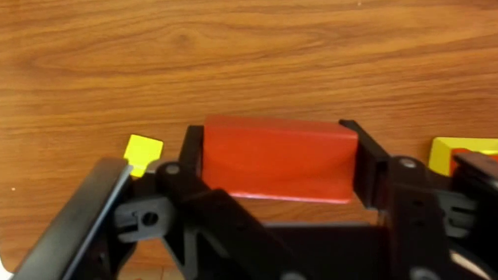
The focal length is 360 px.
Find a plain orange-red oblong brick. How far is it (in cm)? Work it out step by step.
Position in the image: (278, 162)
Edges: (276, 199), (281, 119)
Span in the image = sqrt((281 - 276)**2 + (199 - 119)**2) = 80 px
Physical span ~ 3.3 cm
Distance from the camera = focal length * physical span / span in the image = 360 * 3.3 / 80 = 14.8 cm
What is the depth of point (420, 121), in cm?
31.6
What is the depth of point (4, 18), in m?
0.31
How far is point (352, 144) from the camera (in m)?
0.14
